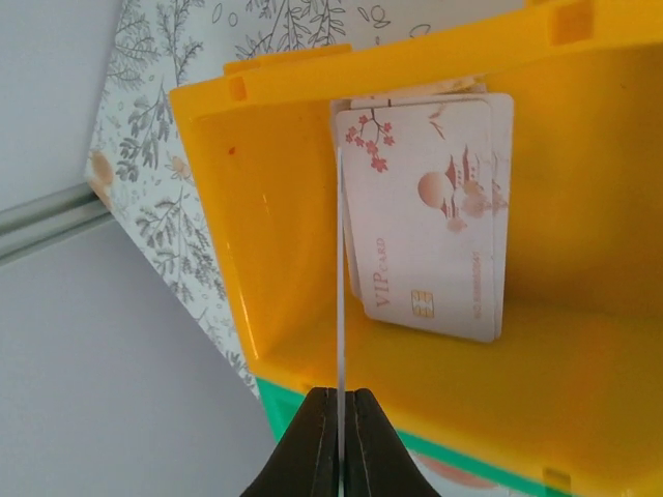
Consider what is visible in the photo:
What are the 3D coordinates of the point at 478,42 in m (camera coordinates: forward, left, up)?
(0.092, -0.030, 0.043)

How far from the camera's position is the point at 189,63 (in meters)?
0.25

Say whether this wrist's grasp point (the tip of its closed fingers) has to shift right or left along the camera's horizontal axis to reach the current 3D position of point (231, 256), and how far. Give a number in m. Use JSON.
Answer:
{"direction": "left", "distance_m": 0.040}

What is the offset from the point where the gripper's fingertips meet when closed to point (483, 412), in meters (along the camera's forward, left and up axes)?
(0.046, -0.046, -0.018)

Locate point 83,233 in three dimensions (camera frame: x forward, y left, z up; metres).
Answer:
(0.403, 0.224, 0.013)

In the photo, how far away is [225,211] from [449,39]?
0.10 meters

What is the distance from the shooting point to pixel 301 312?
0.20m

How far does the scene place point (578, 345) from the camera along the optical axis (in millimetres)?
158

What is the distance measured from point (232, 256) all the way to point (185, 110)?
0.06m

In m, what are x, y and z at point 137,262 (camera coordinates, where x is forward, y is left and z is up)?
(0.417, 0.181, -0.013)

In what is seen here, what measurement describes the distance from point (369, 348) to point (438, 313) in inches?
1.23

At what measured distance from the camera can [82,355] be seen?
0.36 meters

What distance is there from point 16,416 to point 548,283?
0.35m

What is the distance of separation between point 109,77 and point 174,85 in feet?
0.23

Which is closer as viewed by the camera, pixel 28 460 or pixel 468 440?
pixel 468 440

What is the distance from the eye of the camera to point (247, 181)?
0.549 feet

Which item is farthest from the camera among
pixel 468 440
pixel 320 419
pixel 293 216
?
pixel 293 216

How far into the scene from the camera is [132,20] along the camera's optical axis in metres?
0.26

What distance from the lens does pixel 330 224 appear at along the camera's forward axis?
0.20 m

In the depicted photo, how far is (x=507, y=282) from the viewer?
0.19 metres

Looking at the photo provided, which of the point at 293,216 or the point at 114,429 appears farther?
the point at 114,429

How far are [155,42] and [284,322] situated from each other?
0.18m

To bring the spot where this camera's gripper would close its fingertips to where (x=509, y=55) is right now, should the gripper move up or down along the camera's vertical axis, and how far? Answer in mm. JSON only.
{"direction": "up", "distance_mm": 73}

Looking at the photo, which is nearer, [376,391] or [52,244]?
[376,391]

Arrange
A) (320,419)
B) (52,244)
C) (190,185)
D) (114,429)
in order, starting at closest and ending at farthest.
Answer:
(320,419) → (190,185) → (114,429) → (52,244)

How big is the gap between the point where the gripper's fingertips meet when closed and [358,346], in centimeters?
8.7

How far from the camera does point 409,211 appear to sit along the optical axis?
0.522 ft
